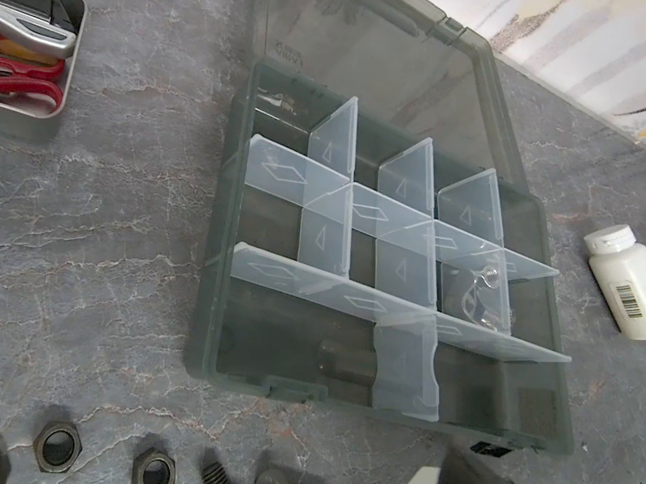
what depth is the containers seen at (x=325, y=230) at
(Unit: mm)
I'd say 296 mm.
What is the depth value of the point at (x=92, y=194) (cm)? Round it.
Close to 23 cm.
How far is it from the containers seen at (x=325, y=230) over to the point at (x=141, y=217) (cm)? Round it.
Somewhere around 12 cm.
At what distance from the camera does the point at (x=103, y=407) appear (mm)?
The camera is 216 mm from the point at (x=103, y=407).
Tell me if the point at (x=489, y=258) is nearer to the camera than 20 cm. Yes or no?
no
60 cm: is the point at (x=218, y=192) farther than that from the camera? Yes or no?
no
